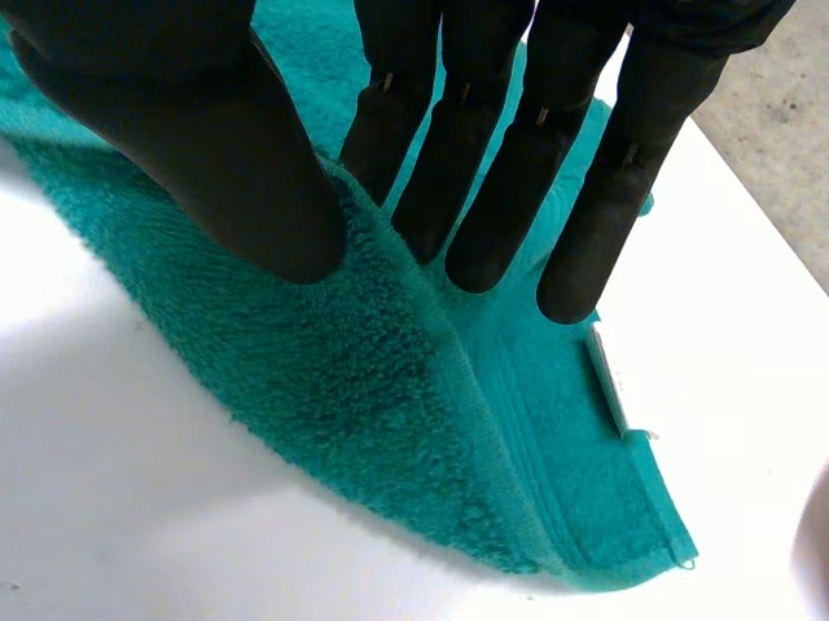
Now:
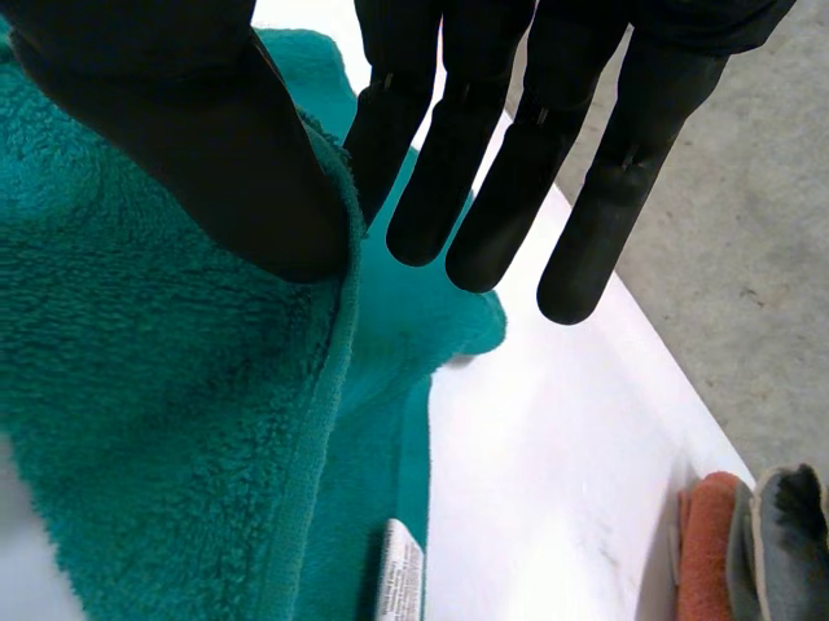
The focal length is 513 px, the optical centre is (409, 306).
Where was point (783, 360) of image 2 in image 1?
out of view
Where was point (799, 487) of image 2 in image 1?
out of view
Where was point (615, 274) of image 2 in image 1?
[779, 235]
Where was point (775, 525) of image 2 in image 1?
out of view
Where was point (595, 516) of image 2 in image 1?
[747, 425]
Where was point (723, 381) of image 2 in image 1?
out of view
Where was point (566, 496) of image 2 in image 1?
[713, 394]
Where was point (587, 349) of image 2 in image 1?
[741, 281]
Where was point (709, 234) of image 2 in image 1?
out of view
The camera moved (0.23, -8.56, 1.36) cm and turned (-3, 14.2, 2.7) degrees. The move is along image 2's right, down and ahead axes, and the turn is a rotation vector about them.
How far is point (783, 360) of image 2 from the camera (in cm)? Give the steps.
Match in image 1: out of view, so can't triangulate
Depth by eye ~ 56.5 cm
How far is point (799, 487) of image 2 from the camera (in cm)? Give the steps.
Match in image 1: out of view, so can't triangulate
Depth by eye ~ 31.8 cm
